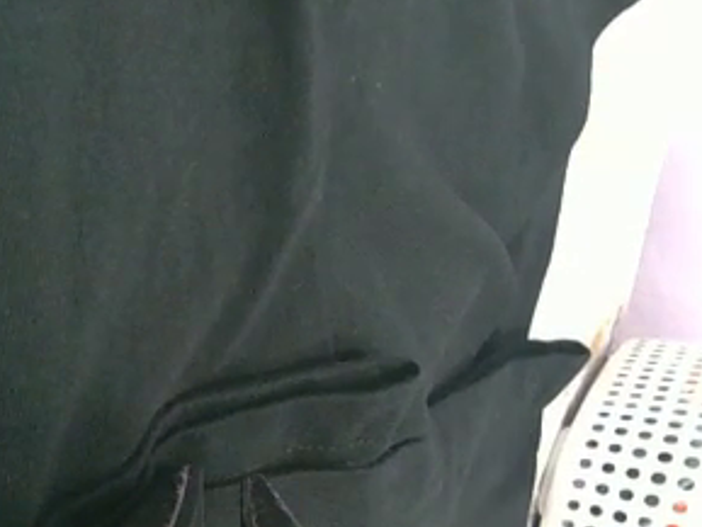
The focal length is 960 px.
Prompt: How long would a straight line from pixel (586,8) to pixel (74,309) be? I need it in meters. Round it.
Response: 0.25 meters

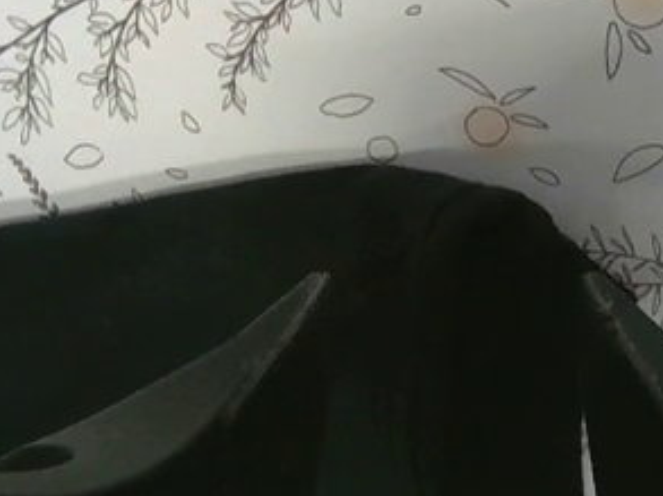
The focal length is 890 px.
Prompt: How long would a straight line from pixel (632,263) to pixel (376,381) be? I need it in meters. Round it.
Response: 0.06 meters

